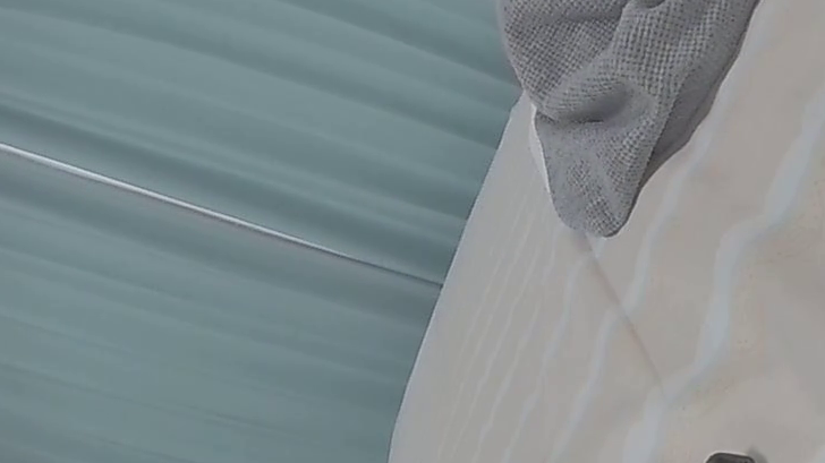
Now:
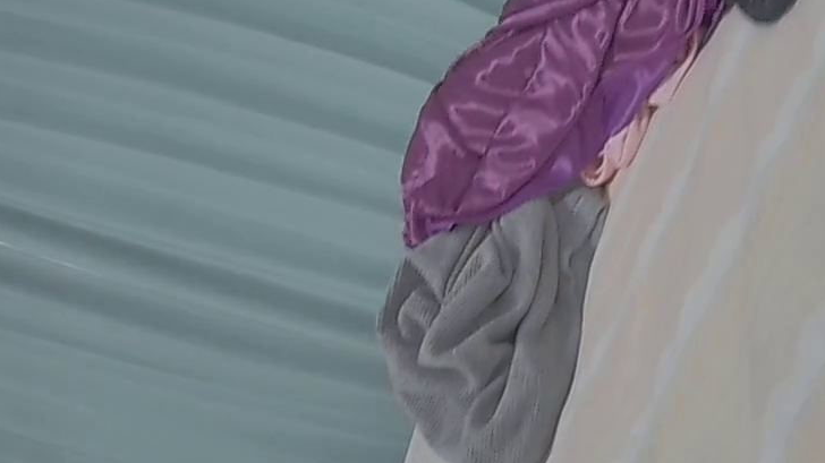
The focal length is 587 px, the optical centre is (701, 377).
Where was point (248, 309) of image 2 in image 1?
[252, 221]
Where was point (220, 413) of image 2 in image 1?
[214, 339]
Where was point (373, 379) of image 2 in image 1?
[381, 303]
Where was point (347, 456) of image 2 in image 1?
[348, 390]
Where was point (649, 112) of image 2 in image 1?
out of view
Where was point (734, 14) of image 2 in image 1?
out of view
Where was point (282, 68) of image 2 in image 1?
out of view
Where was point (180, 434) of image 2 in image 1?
[170, 362]
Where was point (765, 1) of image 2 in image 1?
out of view
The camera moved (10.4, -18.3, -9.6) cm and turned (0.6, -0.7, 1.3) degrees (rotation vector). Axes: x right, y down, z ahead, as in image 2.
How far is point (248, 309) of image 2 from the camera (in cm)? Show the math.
In image 1: (252, 221)
Lens distortion: too large to triangulate
Depth ≈ 141.6 cm
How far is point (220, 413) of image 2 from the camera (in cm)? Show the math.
In image 1: (214, 339)
Lens distortion: too large to triangulate
Depth ≈ 155.0 cm
